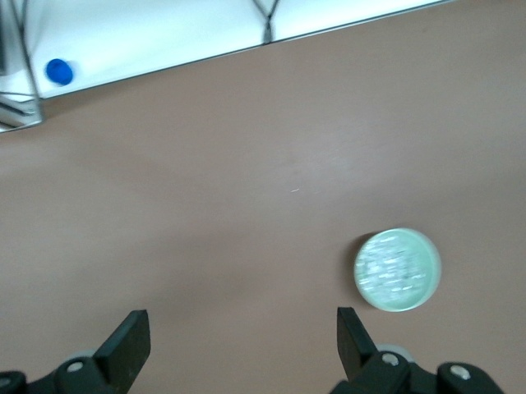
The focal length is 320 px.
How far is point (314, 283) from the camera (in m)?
0.563
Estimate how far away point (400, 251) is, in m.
0.553
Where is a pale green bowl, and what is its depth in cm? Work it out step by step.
Location: (397, 266)
Opposite edges: (354, 270), (440, 270)
Size in the image = 440 - 354 = 86 px
Actual size ≈ 13.7 cm
Depth = focal length × actual size / size in the image = 320 × 13.7 / 86 = 51.0 cm
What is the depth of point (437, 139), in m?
0.575
